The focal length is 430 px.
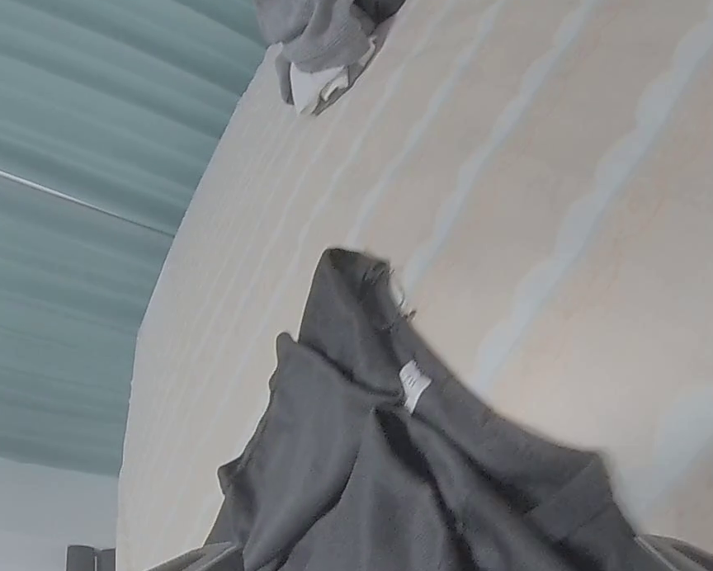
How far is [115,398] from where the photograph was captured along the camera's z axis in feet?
6.795

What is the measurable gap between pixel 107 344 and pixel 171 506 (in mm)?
1674

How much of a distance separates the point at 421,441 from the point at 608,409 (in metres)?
0.079

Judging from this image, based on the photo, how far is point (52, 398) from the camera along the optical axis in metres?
1.952

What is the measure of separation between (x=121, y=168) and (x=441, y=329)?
168.1cm

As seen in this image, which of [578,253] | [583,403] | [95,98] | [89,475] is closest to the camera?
[583,403]

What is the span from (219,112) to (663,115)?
1.630 m

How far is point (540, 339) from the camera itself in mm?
143

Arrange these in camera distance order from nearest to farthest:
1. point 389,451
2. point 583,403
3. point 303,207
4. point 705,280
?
point 705,280
point 583,403
point 389,451
point 303,207

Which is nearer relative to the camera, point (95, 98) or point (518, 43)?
point (518, 43)

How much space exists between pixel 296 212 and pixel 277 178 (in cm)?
12.3

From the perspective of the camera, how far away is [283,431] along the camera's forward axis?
10.54 inches

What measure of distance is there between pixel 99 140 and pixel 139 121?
0.528ft

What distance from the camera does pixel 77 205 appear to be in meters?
1.533

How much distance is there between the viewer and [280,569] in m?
0.224

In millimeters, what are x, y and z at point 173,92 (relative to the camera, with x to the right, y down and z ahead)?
(-658, -685, 1446)

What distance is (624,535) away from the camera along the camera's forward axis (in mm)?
89

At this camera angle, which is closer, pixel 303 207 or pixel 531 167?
pixel 531 167

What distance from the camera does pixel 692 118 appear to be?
0.115 meters

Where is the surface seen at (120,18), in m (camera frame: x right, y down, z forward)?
(-0.807, -0.892, 1.255)

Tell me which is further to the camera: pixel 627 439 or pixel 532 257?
pixel 532 257

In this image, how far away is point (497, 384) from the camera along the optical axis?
153mm

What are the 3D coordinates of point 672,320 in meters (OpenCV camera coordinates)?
(0.091, 0.008, 0.104)
